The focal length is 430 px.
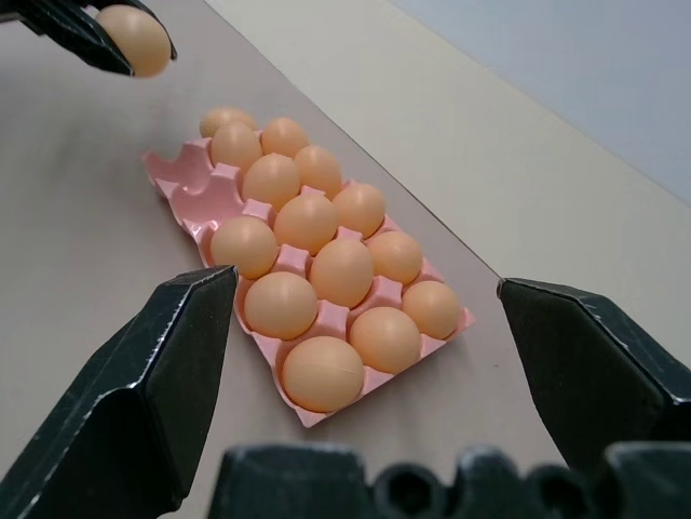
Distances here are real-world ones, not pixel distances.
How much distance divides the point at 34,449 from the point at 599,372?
0.08 meters

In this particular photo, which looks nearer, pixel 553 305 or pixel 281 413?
pixel 553 305

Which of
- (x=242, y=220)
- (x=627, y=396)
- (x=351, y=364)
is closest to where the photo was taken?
(x=627, y=396)

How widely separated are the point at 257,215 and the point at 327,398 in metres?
0.13

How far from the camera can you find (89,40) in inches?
9.28

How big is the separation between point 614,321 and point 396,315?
179 millimetres

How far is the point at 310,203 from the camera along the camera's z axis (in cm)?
28.3

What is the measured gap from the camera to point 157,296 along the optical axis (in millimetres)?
71

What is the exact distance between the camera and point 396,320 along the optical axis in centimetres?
24.2

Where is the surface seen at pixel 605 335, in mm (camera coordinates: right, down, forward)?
(42, 12, 66)

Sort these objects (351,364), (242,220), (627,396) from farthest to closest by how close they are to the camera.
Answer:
1. (242,220)
2. (351,364)
3. (627,396)

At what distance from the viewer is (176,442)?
0.06 m

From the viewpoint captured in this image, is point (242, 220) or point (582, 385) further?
point (242, 220)

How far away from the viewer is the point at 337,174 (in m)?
0.34

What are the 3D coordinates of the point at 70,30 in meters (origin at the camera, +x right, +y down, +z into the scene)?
(-0.150, -0.127, 0.234)

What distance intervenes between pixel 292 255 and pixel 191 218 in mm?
82

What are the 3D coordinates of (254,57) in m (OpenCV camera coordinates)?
(-0.107, -0.252, 0.532)

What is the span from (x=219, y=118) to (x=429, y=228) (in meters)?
0.20

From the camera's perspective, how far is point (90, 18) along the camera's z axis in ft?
0.78

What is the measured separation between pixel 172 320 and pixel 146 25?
0.26 meters

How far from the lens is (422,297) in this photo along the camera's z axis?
263mm

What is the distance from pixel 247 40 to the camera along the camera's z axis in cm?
56.0

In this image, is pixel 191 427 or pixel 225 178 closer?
pixel 191 427
